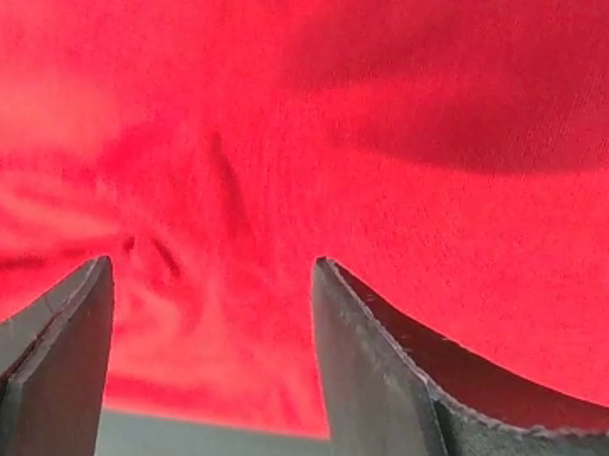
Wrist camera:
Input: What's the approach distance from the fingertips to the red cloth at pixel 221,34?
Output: around 2.3 in
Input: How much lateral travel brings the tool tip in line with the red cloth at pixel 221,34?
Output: right: 0.1 in
